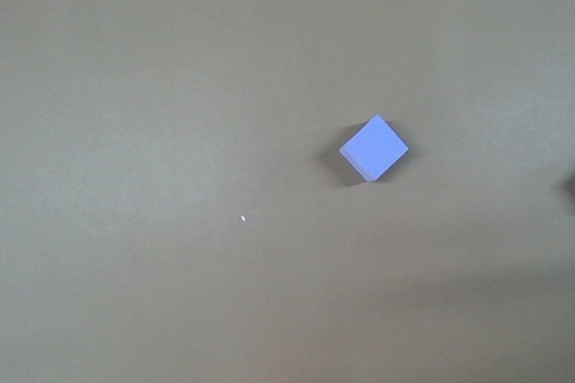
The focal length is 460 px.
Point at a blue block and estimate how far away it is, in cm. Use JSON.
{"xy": [375, 147], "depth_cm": 57.6}
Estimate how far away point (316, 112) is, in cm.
63.1
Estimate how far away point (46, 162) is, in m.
0.633
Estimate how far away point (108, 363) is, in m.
0.668
